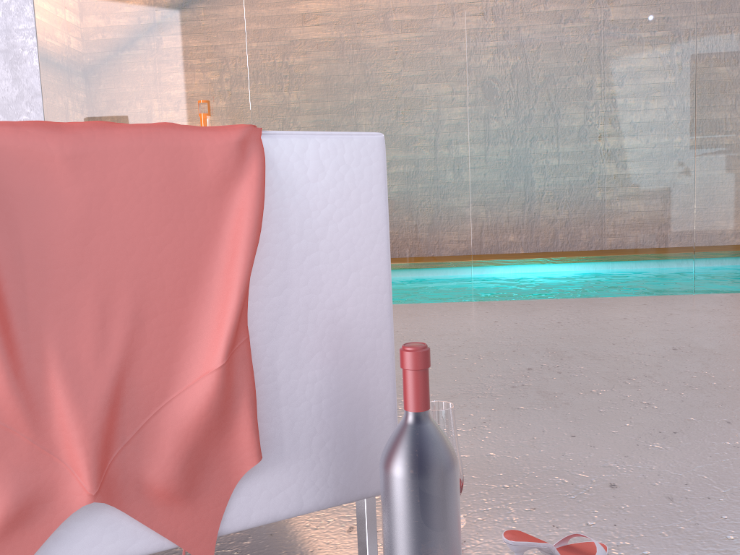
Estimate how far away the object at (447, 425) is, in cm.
123.4
